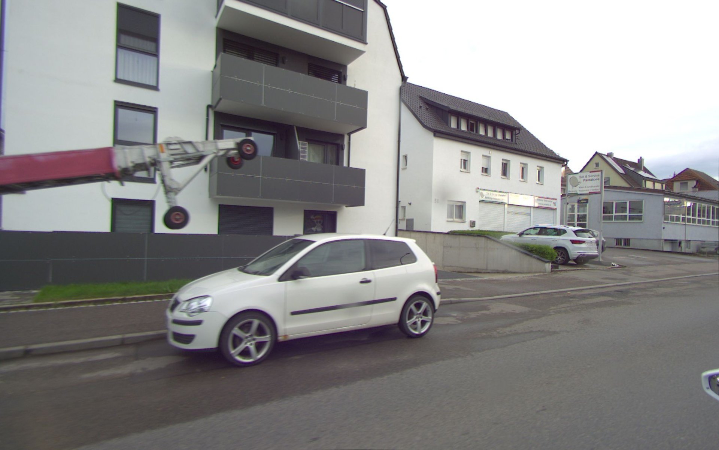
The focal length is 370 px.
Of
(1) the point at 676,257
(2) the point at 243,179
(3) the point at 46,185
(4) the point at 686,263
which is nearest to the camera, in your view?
(3) the point at 46,185

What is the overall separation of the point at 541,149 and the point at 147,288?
3064 centimetres

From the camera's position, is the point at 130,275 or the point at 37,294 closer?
the point at 37,294

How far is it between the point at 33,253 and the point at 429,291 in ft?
25.4

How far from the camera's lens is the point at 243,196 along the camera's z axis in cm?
1238

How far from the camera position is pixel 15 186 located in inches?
151

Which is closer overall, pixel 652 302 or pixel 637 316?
pixel 637 316

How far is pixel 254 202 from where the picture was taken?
13161 mm

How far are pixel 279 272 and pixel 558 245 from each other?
48.1 feet

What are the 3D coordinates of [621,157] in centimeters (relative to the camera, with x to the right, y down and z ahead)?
(3948, -1022, 5622)

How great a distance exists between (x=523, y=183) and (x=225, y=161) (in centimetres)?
2759

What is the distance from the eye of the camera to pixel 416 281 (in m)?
5.45

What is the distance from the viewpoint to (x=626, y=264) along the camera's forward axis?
15.7 metres

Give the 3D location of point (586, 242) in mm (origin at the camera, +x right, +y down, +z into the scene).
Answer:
(9349, 578, 15346)

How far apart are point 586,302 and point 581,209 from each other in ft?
99.6

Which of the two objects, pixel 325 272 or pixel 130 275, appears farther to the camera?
pixel 130 275

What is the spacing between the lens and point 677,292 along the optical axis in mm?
9460

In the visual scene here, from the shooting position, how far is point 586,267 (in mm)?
14514

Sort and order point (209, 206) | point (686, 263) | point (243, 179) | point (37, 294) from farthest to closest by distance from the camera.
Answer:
point (686, 263) → point (209, 206) → point (243, 179) → point (37, 294)

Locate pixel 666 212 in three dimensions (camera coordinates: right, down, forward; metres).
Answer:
(24.33, -1.20, 29.51)

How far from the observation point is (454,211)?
82.4ft

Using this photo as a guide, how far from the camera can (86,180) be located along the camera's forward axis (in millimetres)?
4273

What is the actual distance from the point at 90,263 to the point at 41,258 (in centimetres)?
81
